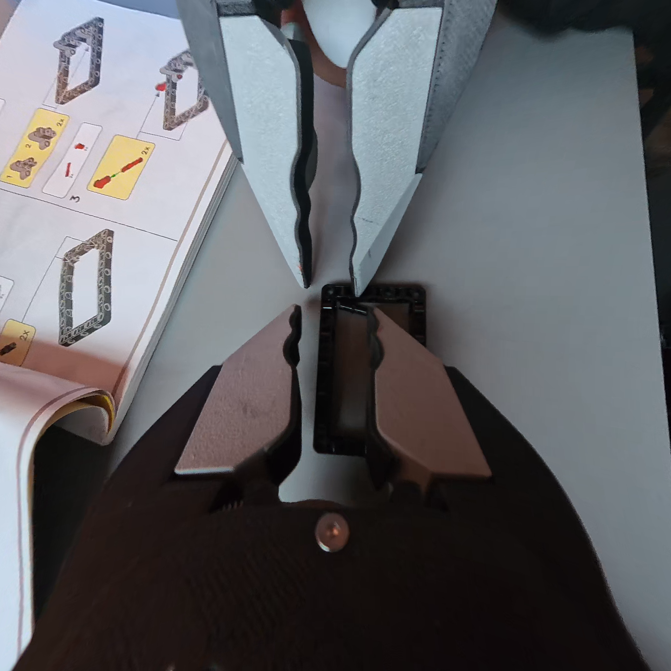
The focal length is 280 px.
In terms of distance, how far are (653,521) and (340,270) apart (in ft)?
0.636

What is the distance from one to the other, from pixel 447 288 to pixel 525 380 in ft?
0.204

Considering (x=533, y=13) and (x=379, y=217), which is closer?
(x=379, y=217)

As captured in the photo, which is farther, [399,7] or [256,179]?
[256,179]

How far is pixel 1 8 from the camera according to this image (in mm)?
214

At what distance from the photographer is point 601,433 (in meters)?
0.140

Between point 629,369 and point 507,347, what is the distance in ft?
0.197

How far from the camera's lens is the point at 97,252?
0.554ft

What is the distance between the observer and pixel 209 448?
2.68 inches

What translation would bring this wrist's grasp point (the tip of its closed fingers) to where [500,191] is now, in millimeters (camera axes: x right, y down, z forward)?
(97, -69, 12)

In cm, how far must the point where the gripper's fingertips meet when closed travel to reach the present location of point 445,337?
6.2

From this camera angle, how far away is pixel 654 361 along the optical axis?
14.4 centimetres

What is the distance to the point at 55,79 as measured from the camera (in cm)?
19.3

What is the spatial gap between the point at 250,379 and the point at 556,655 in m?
0.081

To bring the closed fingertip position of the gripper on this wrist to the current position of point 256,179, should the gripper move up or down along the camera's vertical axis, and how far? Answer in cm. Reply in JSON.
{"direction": "up", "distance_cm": 5.0}

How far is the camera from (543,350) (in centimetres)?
14.8

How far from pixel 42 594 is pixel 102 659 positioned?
178 mm

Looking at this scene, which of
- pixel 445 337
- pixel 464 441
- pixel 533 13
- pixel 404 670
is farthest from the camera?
pixel 533 13

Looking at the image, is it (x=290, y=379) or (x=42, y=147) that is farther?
(x=42, y=147)

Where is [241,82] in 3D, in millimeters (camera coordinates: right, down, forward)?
(-32, -87, 97)

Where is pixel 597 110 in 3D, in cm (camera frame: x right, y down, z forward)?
(15.7, -13.5, 16.9)

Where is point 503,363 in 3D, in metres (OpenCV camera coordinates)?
(0.089, 0.015, 0.148)

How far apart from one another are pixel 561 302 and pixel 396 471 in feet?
0.474

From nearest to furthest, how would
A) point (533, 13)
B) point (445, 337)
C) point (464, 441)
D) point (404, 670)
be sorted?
point (404, 670)
point (464, 441)
point (445, 337)
point (533, 13)

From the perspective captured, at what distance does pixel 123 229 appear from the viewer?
0.171 metres

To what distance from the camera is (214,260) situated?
0.553ft

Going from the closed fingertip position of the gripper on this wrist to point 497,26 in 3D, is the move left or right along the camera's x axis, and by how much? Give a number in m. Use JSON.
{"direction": "right", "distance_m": 0.106}
